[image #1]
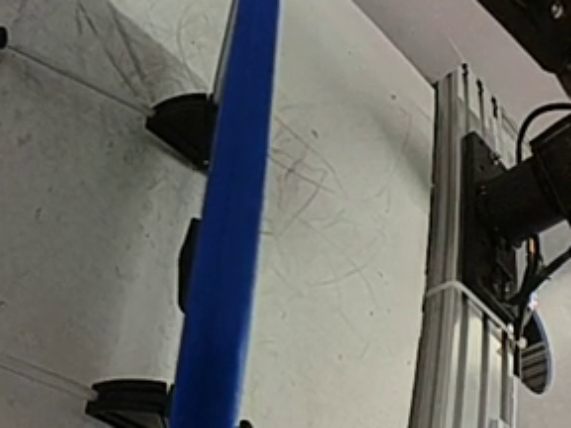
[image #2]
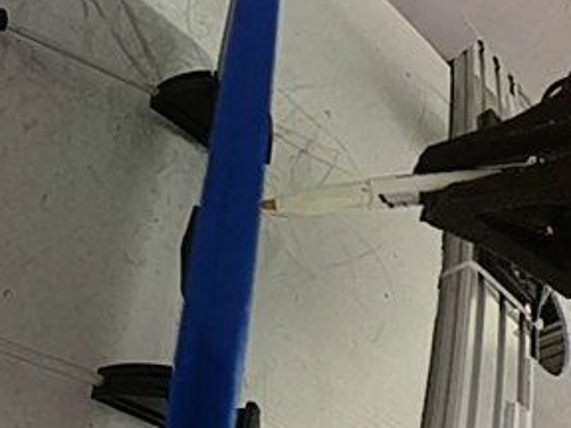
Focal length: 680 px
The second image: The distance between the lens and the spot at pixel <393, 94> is 0.552 m.
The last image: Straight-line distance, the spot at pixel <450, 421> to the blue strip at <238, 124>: 0.380 m.
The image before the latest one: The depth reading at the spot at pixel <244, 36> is 0.087 m.
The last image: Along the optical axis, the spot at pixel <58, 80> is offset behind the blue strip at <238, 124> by 0.240 m.
